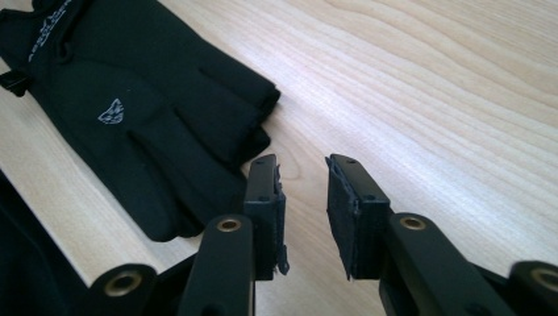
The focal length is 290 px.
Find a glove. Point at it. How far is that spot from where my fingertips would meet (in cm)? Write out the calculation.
Where the fingertips would meet: pixel (301, 174), depth ≈ 11.2 cm
Glove: pixel (157, 107), depth ≈ 16.6 cm
Ahead = object depth - fingertip depth = 16.6 - 11.2 = 5.4 cm
Right of the fingertips ≈ -7.9 cm
Down from the fingertips ≈ -3.6 cm
Total distance = sqrt(ahead^2 + right^2 + down^2) = sqrt(5.4^2 + (-7.9)^2 + (-3.6)^2) = 10.2 cm
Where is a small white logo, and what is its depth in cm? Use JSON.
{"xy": [111, 116], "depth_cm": 16.5}
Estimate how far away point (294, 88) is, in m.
0.178
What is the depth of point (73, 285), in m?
0.167
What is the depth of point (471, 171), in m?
0.148
